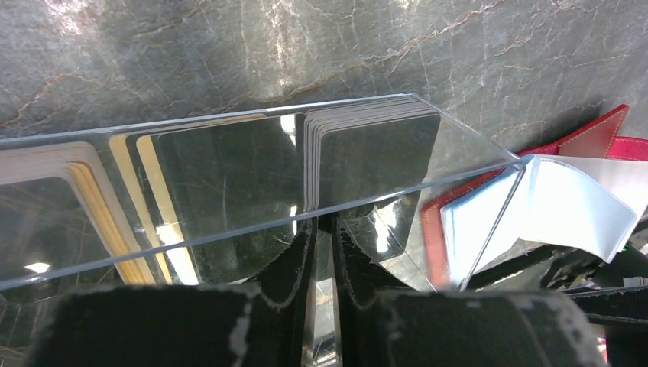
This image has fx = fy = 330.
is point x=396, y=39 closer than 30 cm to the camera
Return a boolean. True
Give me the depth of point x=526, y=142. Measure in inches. 8.4 in
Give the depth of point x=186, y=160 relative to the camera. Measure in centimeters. 11.1 cm
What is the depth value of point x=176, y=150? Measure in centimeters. 11.3 cm
